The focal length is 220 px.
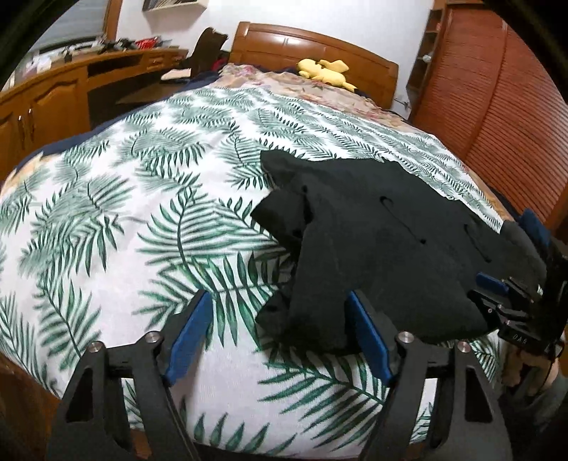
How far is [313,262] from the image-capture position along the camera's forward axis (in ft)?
0.370

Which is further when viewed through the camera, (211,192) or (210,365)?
(211,192)

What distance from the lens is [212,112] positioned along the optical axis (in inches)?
17.10

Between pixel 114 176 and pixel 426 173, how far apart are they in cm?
68.7

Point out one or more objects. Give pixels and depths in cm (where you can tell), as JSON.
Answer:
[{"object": "headboard", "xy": [312, 46]}, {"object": "bed", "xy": [124, 213], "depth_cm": 16.1}]

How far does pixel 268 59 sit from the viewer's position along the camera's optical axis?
1.241 meters

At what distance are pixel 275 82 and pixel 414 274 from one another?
1.317m

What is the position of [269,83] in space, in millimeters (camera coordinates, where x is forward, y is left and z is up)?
(1011, 52, 879)

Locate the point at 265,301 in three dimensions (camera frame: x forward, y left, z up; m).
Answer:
(0.135, 0.009, -0.039)

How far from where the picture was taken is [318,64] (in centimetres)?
122.6

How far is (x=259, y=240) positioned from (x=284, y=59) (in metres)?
1.733

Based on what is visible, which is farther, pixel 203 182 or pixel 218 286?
pixel 203 182

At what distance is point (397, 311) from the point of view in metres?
0.118

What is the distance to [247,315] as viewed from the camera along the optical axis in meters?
0.125

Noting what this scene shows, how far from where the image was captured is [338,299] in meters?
0.108

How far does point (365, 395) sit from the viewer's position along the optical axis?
0.330ft

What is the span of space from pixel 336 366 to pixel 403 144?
2.603ft

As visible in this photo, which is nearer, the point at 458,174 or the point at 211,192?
the point at 211,192
